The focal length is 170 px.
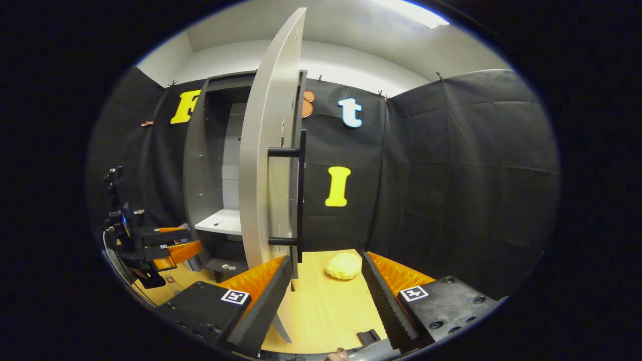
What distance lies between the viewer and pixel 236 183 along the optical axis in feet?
2.269

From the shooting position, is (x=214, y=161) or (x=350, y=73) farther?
(x=350, y=73)

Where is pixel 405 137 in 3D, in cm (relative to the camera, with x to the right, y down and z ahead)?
(55.7, -35.8, 92.9)

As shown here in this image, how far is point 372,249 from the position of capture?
44.92 inches

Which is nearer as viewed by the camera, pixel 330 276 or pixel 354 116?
pixel 330 276

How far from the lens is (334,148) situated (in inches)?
41.13

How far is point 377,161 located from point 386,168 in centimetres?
9.4

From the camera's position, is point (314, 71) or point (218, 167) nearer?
point (218, 167)

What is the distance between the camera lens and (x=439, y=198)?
68.3cm

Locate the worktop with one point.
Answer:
(321, 311)

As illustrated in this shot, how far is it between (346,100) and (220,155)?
3.107ft

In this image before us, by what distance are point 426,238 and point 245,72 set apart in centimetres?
121.6

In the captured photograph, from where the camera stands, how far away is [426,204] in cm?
76.0

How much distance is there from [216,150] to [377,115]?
1.144 m

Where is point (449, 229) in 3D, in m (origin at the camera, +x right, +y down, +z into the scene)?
(0.642, 0.258, 0.596)

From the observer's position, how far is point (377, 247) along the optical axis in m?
1.097

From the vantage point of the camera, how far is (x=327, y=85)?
3.240ft

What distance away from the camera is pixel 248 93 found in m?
0.505
